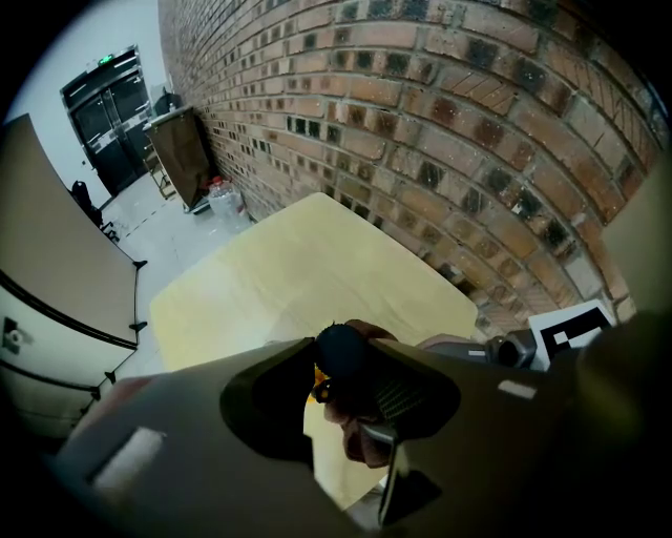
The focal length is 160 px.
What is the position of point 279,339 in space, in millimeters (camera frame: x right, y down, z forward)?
(-107, 140, 265)

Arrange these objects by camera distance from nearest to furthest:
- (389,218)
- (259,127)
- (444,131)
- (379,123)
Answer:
(444,131) < (379,123) < (389,218) < (259,127)

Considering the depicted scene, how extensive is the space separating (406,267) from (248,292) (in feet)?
1.237

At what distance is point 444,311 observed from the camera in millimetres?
326

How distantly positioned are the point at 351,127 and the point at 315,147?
0.146 metres

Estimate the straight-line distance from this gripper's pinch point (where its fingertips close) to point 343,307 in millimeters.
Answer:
206

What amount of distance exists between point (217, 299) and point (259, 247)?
15.8 cm

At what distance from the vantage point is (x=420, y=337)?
29.0cm

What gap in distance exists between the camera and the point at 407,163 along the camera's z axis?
279 mm

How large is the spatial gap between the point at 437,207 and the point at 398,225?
0.115 metres

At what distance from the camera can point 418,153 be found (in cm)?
25.2

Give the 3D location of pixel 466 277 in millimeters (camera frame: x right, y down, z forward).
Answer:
(325, 35, 334)

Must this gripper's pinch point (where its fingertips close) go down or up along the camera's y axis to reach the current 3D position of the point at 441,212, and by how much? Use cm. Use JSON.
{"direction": "up", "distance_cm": 16.4}

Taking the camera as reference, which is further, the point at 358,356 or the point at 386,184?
the point at 386,184

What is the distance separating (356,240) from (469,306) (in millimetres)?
353

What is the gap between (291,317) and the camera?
29.0 cm

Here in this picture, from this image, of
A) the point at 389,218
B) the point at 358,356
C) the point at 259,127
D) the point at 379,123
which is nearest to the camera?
the point at 358,356

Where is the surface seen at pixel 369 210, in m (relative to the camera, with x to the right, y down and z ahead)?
(0.088, -0.153, 0.433)

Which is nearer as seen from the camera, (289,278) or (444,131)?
(444,131)

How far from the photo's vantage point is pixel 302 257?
1.203ft

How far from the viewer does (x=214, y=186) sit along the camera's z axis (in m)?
0.993

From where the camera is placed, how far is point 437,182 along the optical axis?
0.263m

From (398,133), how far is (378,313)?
0.368m

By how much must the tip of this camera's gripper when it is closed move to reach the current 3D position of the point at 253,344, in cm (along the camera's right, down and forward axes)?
(-16.4, 9.5, 14.4)

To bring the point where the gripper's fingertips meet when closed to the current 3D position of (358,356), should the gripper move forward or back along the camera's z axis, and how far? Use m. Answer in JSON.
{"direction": "back", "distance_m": 0.031}

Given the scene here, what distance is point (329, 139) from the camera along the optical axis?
359 millimetres
